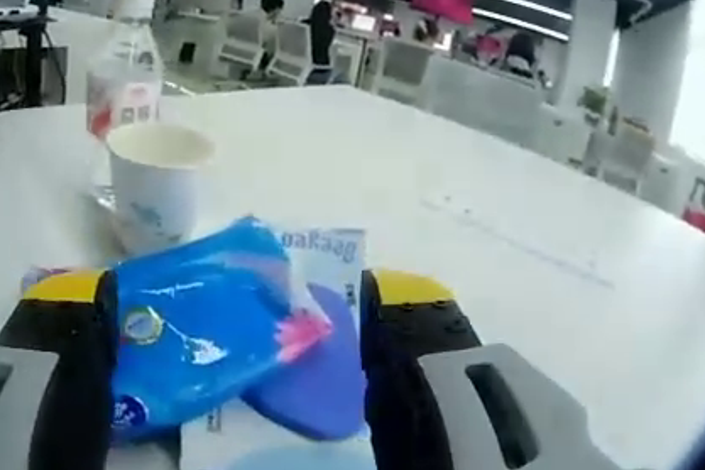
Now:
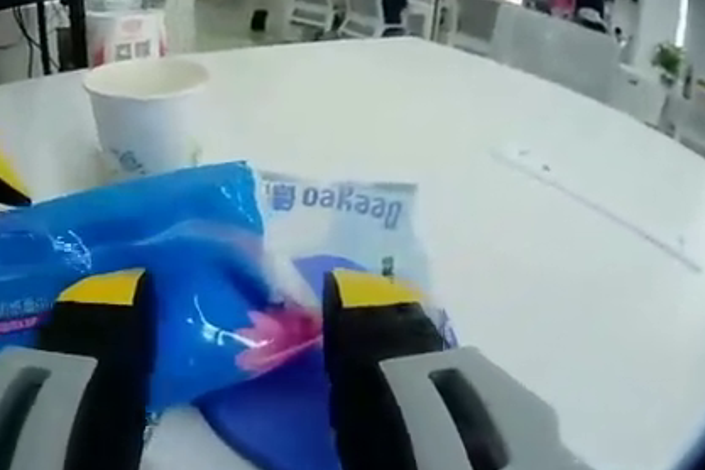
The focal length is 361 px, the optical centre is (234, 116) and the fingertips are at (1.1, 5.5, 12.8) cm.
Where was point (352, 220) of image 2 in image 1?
[319, 257]
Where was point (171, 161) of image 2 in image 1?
[189, 217]
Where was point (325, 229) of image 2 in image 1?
[300, 263]
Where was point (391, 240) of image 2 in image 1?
[350, 271]
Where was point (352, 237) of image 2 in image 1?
[320, 269]
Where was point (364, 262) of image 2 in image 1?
[332, 287]
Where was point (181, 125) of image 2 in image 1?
[195, 189]
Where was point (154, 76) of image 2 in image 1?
[169, 145]
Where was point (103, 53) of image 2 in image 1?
[110, 114]
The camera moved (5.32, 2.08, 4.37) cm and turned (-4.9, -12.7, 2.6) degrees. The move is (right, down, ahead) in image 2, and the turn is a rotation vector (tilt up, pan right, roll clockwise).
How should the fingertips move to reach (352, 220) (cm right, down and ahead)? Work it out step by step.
Match in image 1: (319, 257)
Lens distortion: small
Without the rotation = (319, 257) rotated by (4.9, 12.7, -2.6) degrees = (412, 226)
Disparity in x = 412 − 352 = 60 px
Pixels from centre = 412 − 234 = 178 px
Depth = (focal length × move right − pixels from centre × move ahead) / disparity = (361 × 5.32 − 178 × 4.37) / 60 = (1920.52 − 777.86) / 60 = 1142.66 / 60 = 19.0 cm
Right of the camera ≈ 6.7 cm
Down from the camera ≈ 5.9 cm
Offset = (right, down, depth) − fingertips = (6.7, 5.9, 19.0) − (1.1, 5.5, 12.8) = (5.6, 0.4, 6.2) cm
If I closed now, would that point be between the fingertips? no
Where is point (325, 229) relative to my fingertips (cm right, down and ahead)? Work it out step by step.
Match in image 1: (300, 263)
Lens distortion: small
Without the rotation = (300, 263) rotated by (4.9, 12.7, -2.6) degrees = (391, 232)
Disparity in x = 391 − 325 = 66 px
Pixels from centre = 391 − 234 = 157 px
Depth = (focal length × move right − pixels from centre × move ahead) / disparity = (361 × 5.32 − 157 × 4.37) / 66 = (1920.52 − 686.09) / 66 = 1234.43 / 66 = 18.7 cm
Right of the camera ≈ 5.0 cm
Down from the camera ≈ 6.2 cm
Offset = (right, down, depth) − fingertips = (5.0, 6.2, 18.7) − (1.1, 5.5, 12.8) = (3.9, 0.7, 5.9) cm
If I closed now, would that point be between the fingertips? no
